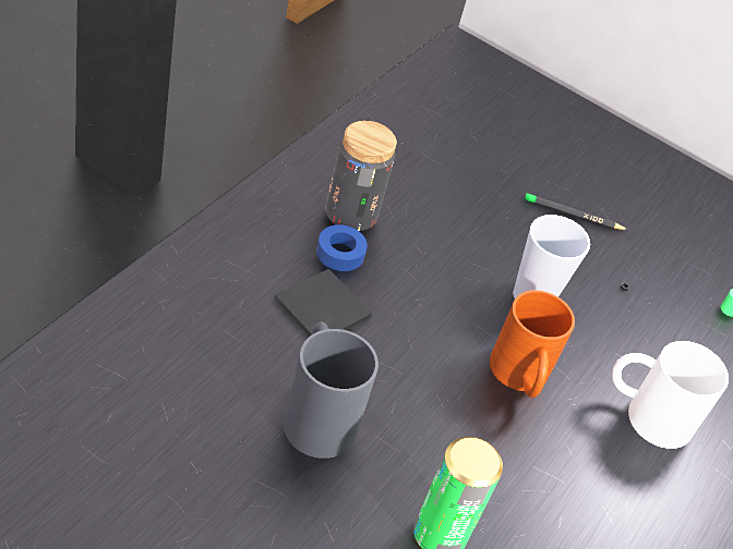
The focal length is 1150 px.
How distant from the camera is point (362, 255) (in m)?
1.327

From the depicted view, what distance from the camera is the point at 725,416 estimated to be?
1.291 meters

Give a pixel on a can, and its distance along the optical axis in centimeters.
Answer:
[458,495], 101.5 centimeters

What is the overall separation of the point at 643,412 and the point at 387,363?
0.280 metres

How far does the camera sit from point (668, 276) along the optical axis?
1432mm

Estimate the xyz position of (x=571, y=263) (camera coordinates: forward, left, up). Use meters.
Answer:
(1.271, -0.227, 0.013)

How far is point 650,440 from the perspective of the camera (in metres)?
1.242

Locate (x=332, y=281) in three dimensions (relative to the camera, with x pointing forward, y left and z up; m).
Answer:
(1.306, 0.039, -0.008)

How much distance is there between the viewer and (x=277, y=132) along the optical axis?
2.766m

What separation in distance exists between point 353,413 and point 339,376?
70mm

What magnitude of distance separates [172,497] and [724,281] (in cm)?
75.8

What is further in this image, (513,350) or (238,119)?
(238,119)

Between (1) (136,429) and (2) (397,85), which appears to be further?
(2) (397,85)

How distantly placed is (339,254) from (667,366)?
1.267 feet

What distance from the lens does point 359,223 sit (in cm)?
136.2

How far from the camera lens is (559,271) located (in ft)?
4.204

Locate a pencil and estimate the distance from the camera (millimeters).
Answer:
[573,211], 1470 millimeters

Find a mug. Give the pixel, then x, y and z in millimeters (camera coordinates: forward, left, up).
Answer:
(527, 350), at (1211, -170, -80)

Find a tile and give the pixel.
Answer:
(323, 303)

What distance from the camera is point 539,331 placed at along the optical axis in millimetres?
1279

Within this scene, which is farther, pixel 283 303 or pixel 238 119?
pixel 238 119
